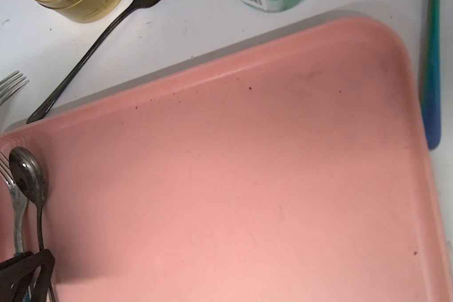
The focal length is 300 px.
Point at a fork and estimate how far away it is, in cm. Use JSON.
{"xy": [7, 87], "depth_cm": 30.6}
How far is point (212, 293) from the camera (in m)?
0.230
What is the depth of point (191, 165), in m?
0.235
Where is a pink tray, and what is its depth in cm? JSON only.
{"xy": [240, 206], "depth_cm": 22.0}
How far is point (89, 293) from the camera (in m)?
0.275
